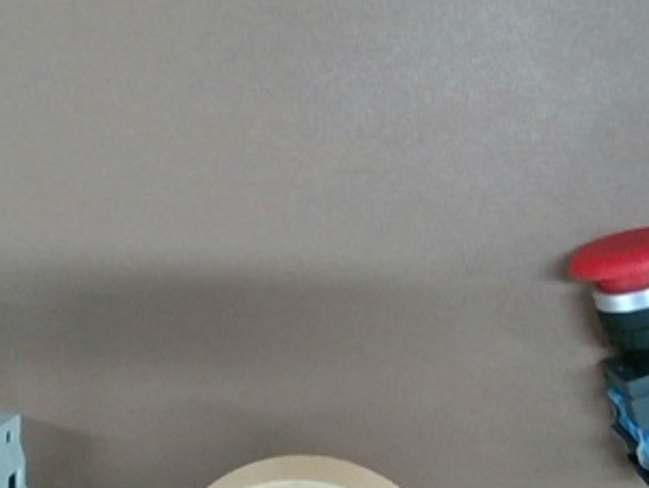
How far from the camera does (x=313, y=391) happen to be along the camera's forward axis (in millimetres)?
280

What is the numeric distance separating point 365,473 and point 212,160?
13.9 centimetres

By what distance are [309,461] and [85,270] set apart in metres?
0.143

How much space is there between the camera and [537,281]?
273mm

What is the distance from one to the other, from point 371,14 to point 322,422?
0.135m

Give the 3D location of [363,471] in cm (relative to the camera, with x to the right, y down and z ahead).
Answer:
(0.8, 4.6, 16.6)

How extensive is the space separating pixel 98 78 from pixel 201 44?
3.6 centimetres

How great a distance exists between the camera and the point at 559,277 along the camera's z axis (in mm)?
273

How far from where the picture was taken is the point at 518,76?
26.9cm

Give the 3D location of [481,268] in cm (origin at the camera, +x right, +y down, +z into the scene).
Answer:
(5.2, 0.8, 27.4)

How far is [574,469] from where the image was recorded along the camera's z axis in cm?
27.7

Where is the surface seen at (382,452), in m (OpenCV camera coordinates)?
(0.020, 0.071, 0.280)

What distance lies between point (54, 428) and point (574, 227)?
188 millimetres

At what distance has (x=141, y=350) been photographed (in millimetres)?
282

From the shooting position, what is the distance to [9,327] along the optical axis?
0.284 meters

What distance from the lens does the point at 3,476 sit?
0.271 m

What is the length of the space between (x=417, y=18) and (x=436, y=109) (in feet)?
0.096

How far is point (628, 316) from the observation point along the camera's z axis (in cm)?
24.5
